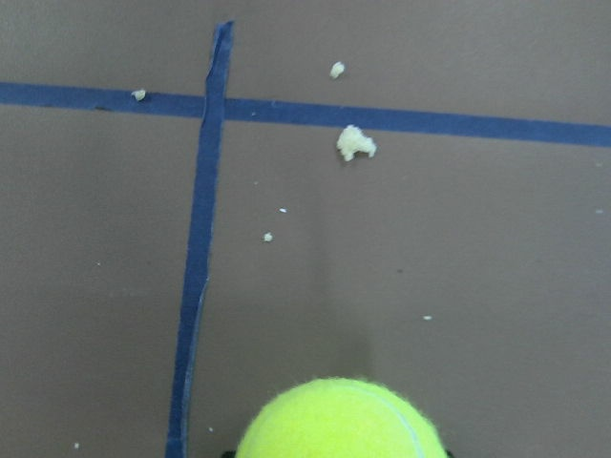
Q1. What's the distance to the point at (552, 85) from the camera position? Don't use digits.
A1. One hundred ninety-nine millimetres.

Q2. Work out how far the point at (373, 148) is from the camera's viewpoint. Don't use digits.
A2. One hundred ninety-two millimetres.

Q3. how far away is the point at (561, 333) from the camera in this shot
Don't use digits.
A3. One hundred eighty-six millimetres.

Q4. Work out how far the point at (477, 232) is from the camera's viewpoint. Don't use digits.
A4. One hundred ninety millimetres.

Q5. So how far away from us is the point at (232, 164) in this picture? Don't use digits.
A5. One hundred ninety millimetres.

Q6. Tell me the distance from the viewpoint to the point at (486, 238). Don't use digits.
A6. One hundred ninety millimetres.

